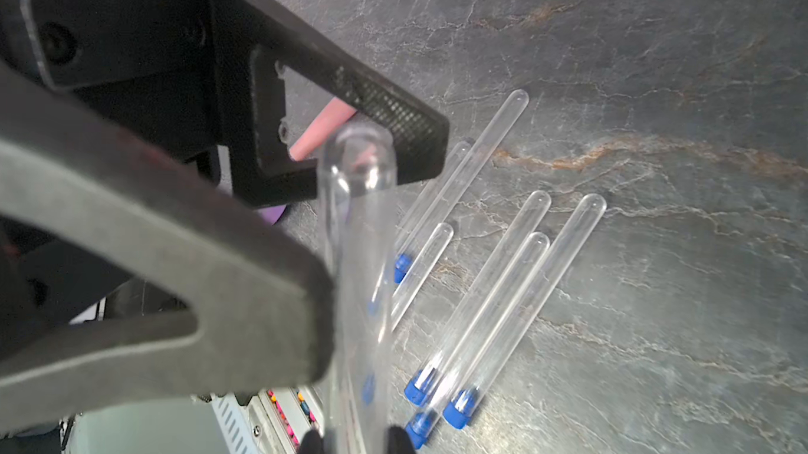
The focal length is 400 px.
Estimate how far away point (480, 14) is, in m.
0.323
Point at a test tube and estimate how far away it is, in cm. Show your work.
Pixel: (494, 354)
Edges: (449, 422), (597, 195)
Size in the image = √((597 - 449)² + (422 - 195)²) = 271 px
True size ≈ 16.0 cm
Depth = focal length × true size / size in the image = 400 × 16.0 / 271 = 23.6 cm
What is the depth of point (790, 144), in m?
0.187
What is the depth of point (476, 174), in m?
0.294
